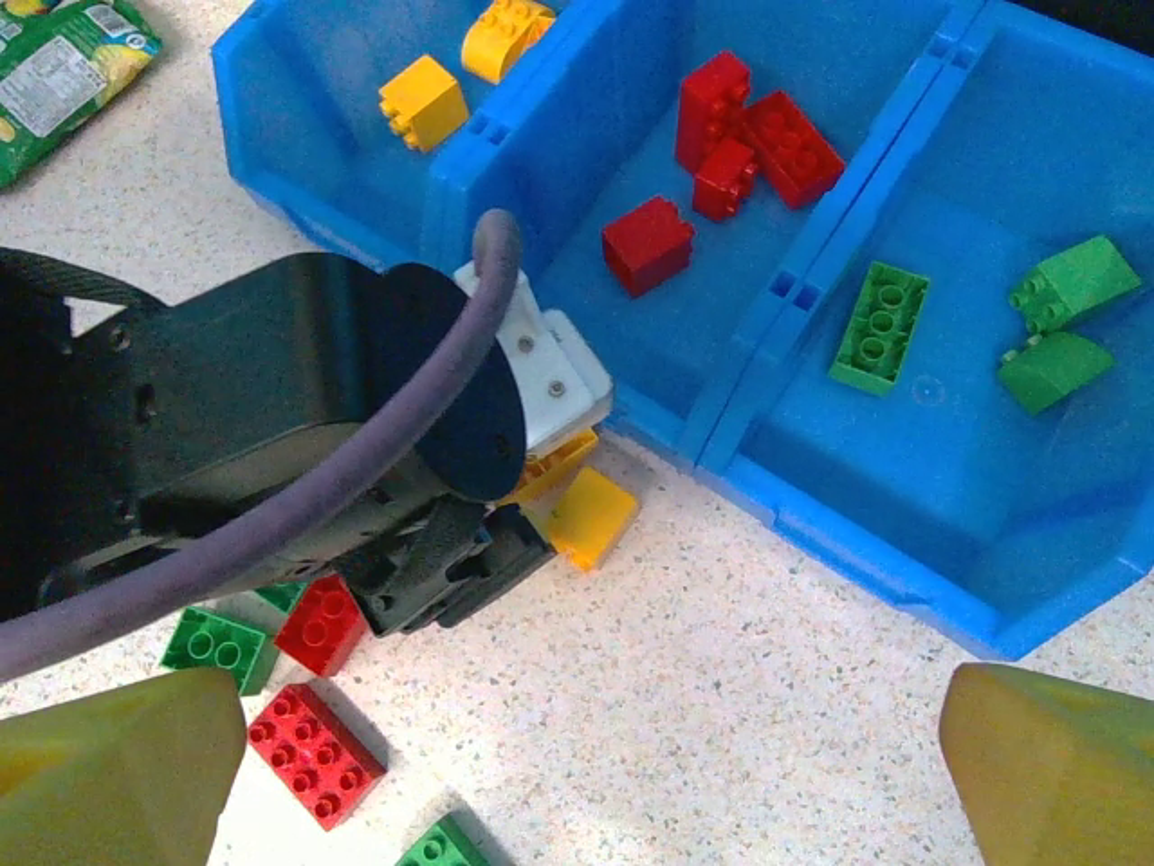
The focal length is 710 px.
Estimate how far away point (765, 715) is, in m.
0.34
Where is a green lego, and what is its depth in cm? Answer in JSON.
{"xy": [879, 332], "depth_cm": 35.9}
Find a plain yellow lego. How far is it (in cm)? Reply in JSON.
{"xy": [422, 100], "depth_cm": 42.1}
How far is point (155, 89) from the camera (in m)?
0.49
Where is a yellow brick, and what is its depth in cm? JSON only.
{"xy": [595, 513], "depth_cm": 34.2}
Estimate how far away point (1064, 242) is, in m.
0.38
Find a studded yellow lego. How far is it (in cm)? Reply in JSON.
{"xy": [494, 46], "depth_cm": 44.3}
